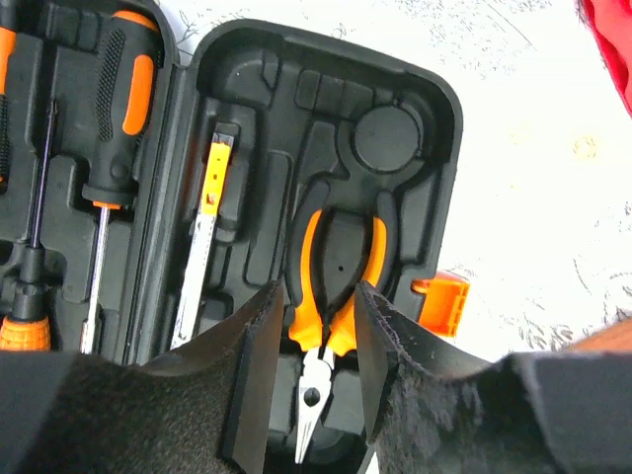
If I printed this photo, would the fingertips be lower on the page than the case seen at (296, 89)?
Yep.
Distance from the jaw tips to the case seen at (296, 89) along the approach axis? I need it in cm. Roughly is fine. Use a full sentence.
Along where the gripper points, the separation between its tips and the case seen at (296, 89) is 13cm.
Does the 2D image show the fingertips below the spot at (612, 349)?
Nope.
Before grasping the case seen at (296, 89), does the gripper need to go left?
yep
